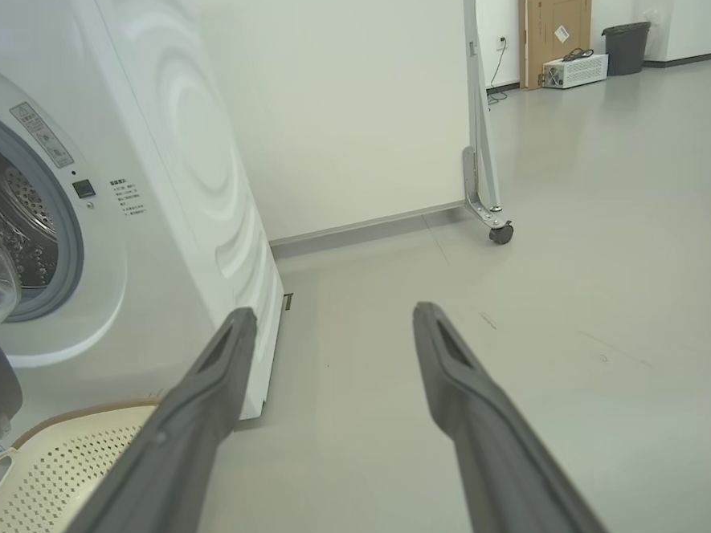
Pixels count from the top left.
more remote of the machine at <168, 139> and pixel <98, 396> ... Pixel <98, 396>
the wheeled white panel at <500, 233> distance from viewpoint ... 103.2 cm
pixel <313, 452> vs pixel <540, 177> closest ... Pixel <313, 452>
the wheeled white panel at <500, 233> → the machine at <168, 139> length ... 81.7 cm
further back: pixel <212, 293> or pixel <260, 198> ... Pixel <260, 198>
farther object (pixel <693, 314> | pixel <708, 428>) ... Pixel <693, 314>
